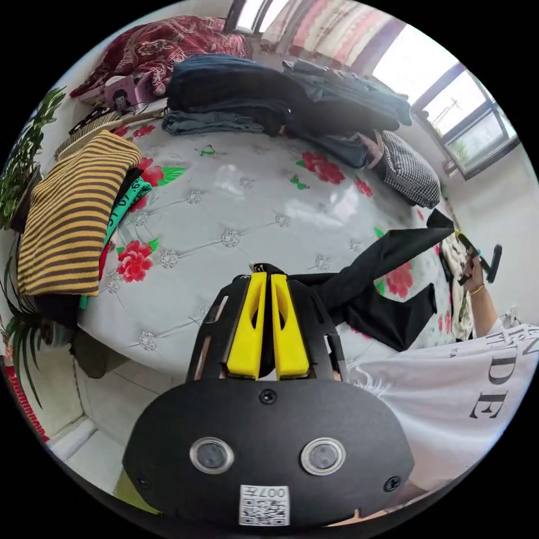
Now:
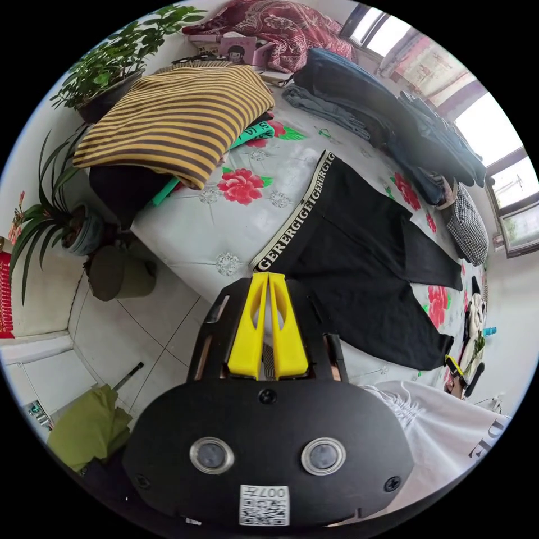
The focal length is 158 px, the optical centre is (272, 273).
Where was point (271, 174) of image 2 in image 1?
[156, 234]
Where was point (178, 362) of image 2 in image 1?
hidden
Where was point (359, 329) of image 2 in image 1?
hidden
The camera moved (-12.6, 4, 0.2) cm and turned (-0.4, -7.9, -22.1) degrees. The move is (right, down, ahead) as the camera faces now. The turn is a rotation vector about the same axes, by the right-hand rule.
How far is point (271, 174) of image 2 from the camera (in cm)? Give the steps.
Match in image 1: (156, 234)
Lens distortion: too large to triangulate
Estimated depth ≈ 24.6 cm
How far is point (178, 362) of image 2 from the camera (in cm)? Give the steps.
Match in image 1: hidden, so can't triangulate
Estimated depth ≈ 83.5 cm
